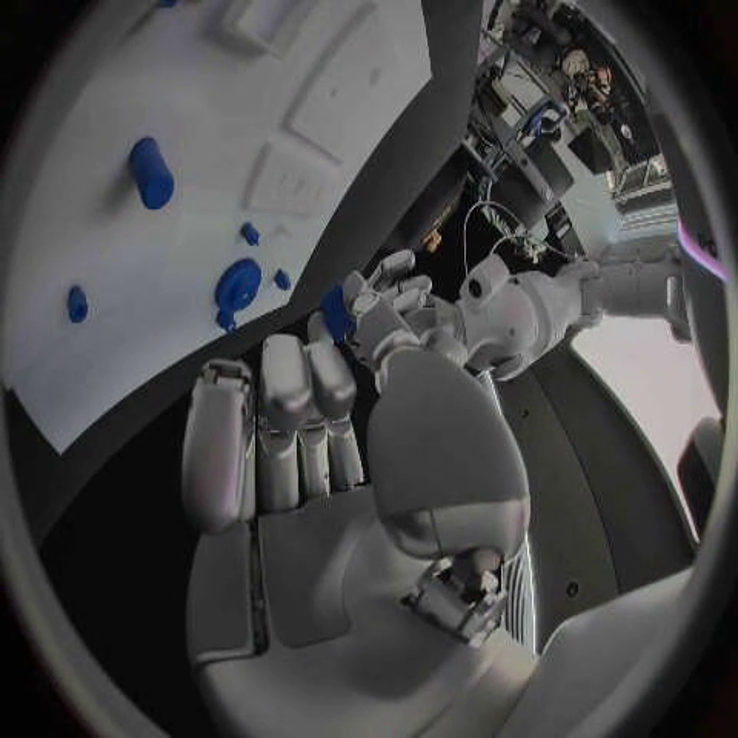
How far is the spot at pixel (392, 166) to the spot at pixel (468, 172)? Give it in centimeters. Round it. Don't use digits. one hundred thirteen centimetres
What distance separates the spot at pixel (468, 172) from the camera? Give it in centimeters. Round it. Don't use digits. ninety-six centimetres
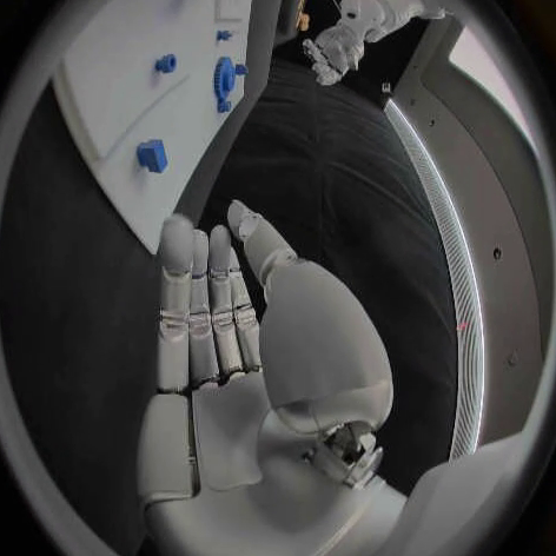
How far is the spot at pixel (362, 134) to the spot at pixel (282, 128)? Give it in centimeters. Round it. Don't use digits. seventy-seven centimetres
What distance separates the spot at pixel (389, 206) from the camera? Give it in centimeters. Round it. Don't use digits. eighty-six centimetres
